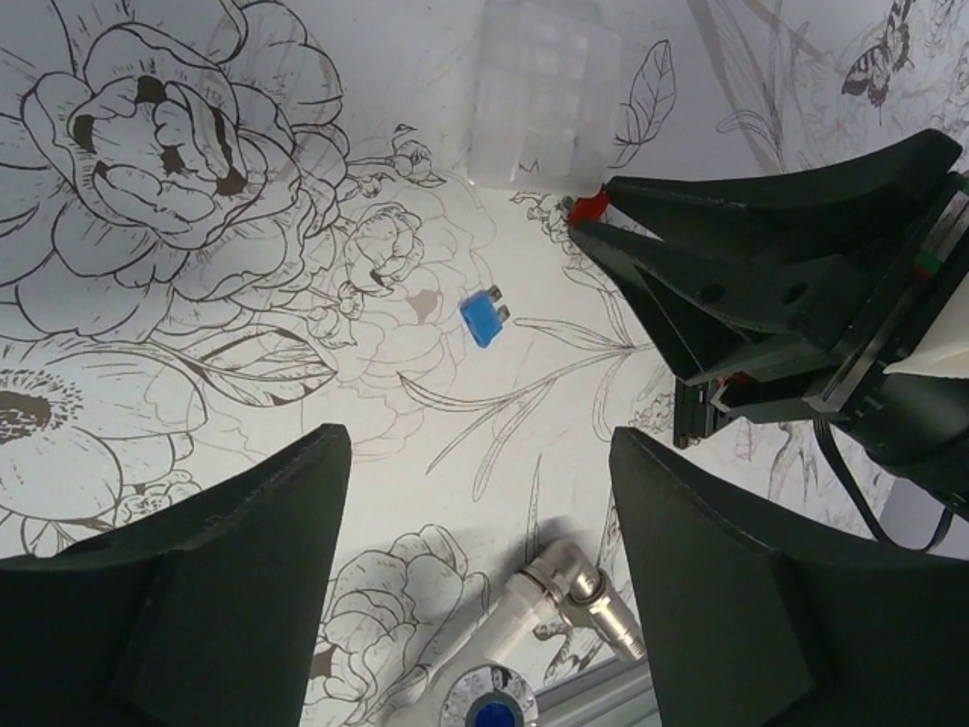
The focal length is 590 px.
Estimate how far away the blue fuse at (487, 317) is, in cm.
24.1
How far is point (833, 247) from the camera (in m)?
0.18
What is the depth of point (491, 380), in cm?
25.1
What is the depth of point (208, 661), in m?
0.07
